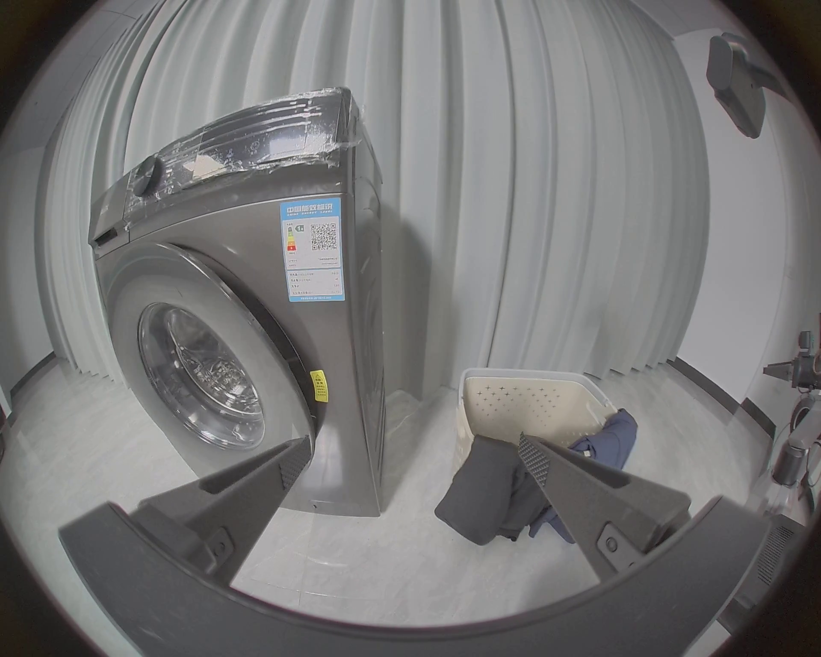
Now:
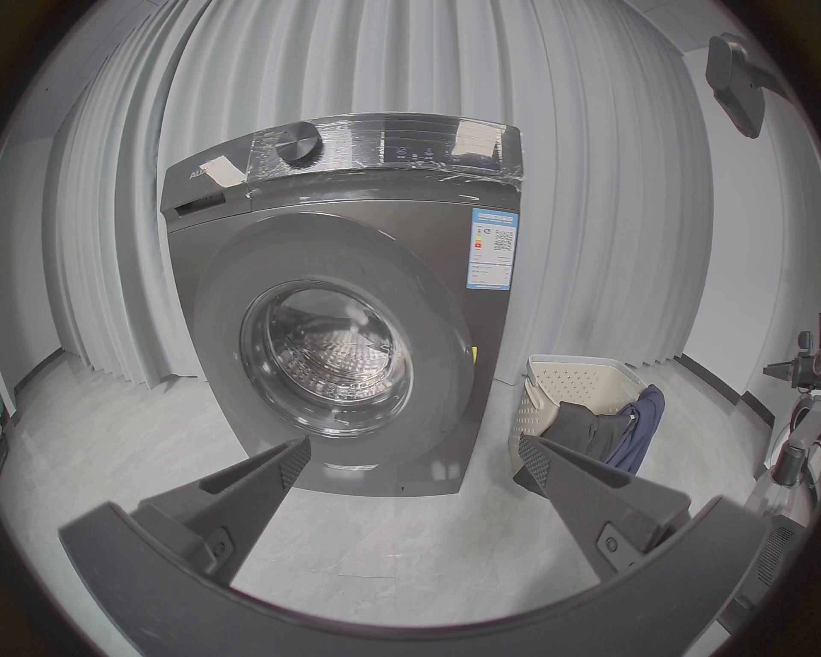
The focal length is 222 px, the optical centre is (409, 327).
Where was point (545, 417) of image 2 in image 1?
[466, 448]
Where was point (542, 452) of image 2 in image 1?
on the gripper
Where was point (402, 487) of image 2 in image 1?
[315, 505]
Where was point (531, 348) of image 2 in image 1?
[492, 357]
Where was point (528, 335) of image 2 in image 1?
[485, 342]
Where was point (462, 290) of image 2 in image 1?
[286, 304]
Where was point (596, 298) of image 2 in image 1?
[568, 299]
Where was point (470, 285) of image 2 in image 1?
[293, 298]
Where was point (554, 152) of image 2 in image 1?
[508, 132]
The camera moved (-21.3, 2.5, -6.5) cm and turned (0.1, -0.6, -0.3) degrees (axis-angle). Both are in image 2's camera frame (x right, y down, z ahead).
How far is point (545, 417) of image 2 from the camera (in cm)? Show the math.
Same point in image 1: (466, 448)
Lens distortion: too large to triangulate
Depth ≈ 46.1 cm
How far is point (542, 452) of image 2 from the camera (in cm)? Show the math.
Same point in image 1: it moves with the camera, so can't triangulate
Depth ≈ 7.4 cm
